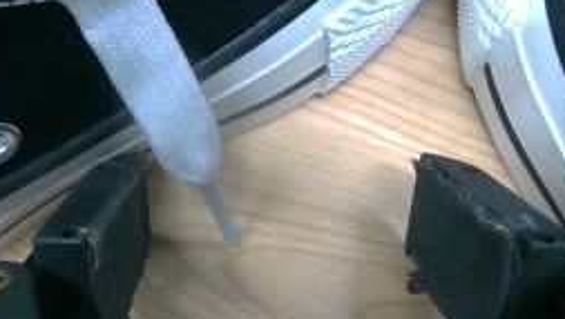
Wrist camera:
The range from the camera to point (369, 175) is 12 cm.
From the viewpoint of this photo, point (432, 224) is 9 cm away.
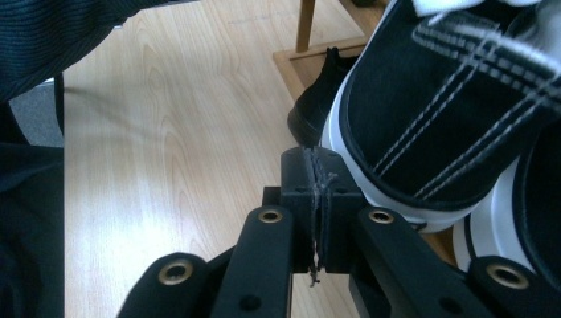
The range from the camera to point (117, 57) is 44 cm.
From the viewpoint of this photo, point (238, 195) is 34 cm away.
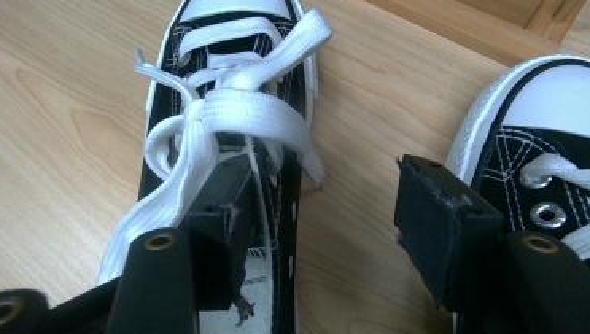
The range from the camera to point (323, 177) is 19 cm.
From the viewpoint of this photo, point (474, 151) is 15 cm away.
